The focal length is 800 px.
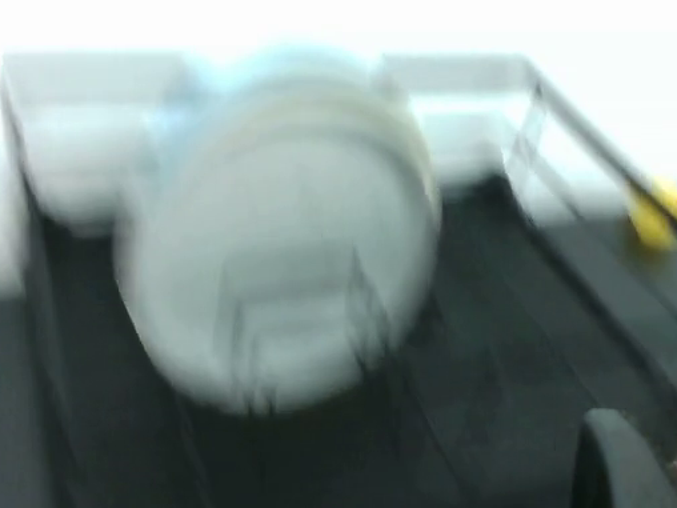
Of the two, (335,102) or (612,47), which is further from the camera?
(612,47)

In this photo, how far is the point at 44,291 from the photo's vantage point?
0.563 meters

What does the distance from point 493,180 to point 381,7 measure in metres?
0.220

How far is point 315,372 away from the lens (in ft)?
1.762

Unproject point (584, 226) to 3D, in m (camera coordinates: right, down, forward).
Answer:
(0.240, -0.027, 0.783)

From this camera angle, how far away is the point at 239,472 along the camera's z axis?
1.566ft

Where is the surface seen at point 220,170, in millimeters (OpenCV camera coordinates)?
(-66, -47, 453)

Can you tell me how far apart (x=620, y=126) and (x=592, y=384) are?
31.3cm

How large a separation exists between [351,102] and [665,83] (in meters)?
0.446

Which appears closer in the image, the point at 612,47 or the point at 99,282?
the point at 99,282

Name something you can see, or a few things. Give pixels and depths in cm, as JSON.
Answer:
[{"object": "rack", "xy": [537, 300], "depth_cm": 65.6}]

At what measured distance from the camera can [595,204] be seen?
2.684ft

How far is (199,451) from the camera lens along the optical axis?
0.486m

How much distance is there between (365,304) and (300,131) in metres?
0.138

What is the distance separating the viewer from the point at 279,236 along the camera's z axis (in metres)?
0.493

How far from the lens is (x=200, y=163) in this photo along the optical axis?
445 mm

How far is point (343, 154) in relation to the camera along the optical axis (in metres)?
0.477

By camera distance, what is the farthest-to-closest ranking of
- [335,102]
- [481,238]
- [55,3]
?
[481,238], [55,3], [335,102]
